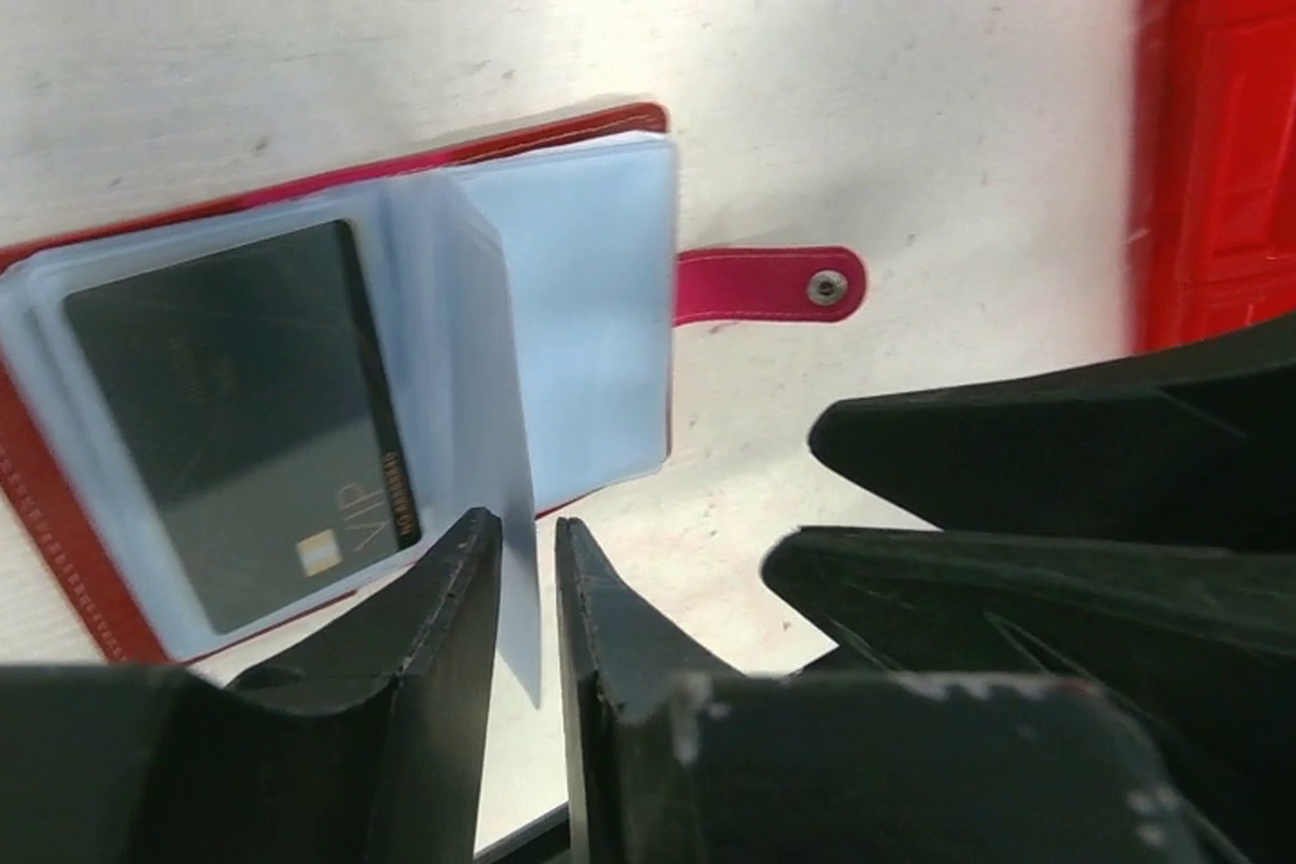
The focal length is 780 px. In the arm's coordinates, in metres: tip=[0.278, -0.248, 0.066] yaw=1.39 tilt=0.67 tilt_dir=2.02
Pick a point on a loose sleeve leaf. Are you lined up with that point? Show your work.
Loose sleeve leaf: at (504, 450)
Going straight down, the gripper lands at: (462, 467)
Gap right in the picture ≈ 0.004 m
Gap up in the picture ≈ 0.009 m
Picture right, in the arm's axes = (cos(yaw), sin(yaw)) = (cos(1.39), sin(1.39)) = (0.180, 0.984)
Picture up, in the arm's axes = (-sin(yaw), cos(yaw)) = (-0.984, 0.180)
Move = gap right × picture right + gap up × picture up = 0.004 × (0.180, 0.984) + 0.009 × (-0.984, 0.180) = (-0.008, 0.006) m
Target = tip + move = (0.278, -0.248) + (-0.008, 0.006) = (0.270, -0.242) m
Distance to move = √((-0.008)² + 0.006²) = 0.010 m
Lined up (within 0.02 m)? 0.010 < 0.02, so yes
